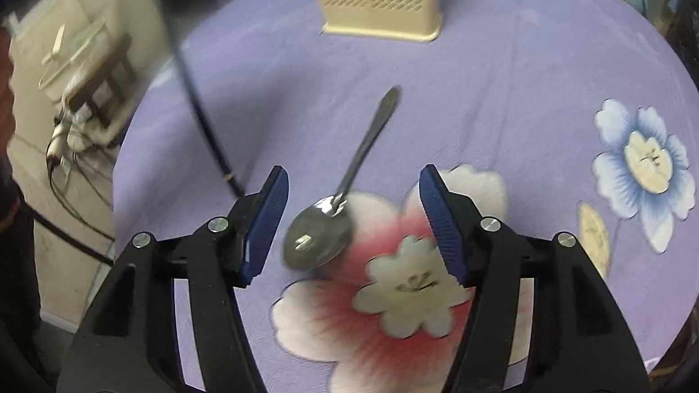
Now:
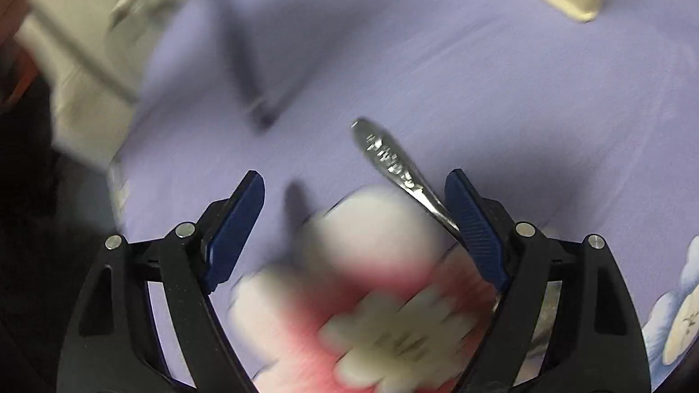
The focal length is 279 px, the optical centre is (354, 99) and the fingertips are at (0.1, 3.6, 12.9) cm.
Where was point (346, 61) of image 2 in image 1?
[279, 131]
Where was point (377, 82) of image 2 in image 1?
[306, 136]
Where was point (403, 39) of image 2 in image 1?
[313, 104]
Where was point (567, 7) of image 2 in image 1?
[416, 37]
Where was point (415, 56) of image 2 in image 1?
[325, 110]
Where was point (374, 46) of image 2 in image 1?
[295, 115]
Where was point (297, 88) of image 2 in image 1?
[253, 161]
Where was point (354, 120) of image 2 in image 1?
[301, 164]
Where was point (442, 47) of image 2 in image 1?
[341, 98]
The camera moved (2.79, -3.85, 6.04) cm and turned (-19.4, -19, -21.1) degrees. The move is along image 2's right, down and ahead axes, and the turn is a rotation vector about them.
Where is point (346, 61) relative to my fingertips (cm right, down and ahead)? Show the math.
In image 1: (279, 131)
Lens distortion: small
Without the rotation = (279, 131) rotated by (19.4, 19, 21.1) degrees = (382, 25)
Parallax in x = 382 - 346 = 36 px
Pixels from centre = 382 - 354 = 28 px
Depth = (focal length * move right - pixels from centre * move ahead) / parallax = (279 * 2.79 - 28 * 6.04) / 36 = (778.41 - 169.12) / 36 = 609.29 / 36 = 16.9 cm
Right of the camera = (x - centre x) * depth / focal length = (346 - 354) * 16.9 / 279 = -0.5 cm
Down from the camera = (y - centre y) * depth / focal length = (61 - 99) * 16.9 / 279 = -2.3 cm
From the fingertips = (right, down, depth) - fingertips = (-0.5, -2.3, 16.9) - (0.1, 3.6, 12.9) = (-0.6, -5.9, 4.0) cm
Between the fingers? no
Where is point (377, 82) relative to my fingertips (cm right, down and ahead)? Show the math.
In image 1: (306, 136)
Lens distortion: small
Without the rotation = (306, 136) rotated by (19.4, 19, 21.1) degrees = (406, 39)
Parallax in y = 39 - 82 = -43 px
Pixels from centre = 39 - 99 = -60 px
Depth = (focal length * move down - pixels from centre * move ahead) / parallax = (279 * (-3.85) - (-60) * 6.04) / (-43) = (-1074.15 - (-362.4)) / (-43) = -711.75 / (-43) = 16.6 cm
Right of the camera = (x - centre x) * depth / focal length = (377 - 354) * 16.6 / 279 = 1.4 cm
Down from the camera = (y - centre y) * depth / focal length = (82 - 99) * 16.6 / 279 = -1.0 cm
From the fingertips = (right, down, depth) - fingertips = (1.4, -1.0, 16.6) - (0.1, 3.6, 12.9) = (1.3, -4.6, 3.7) cm
Between the fingers? no
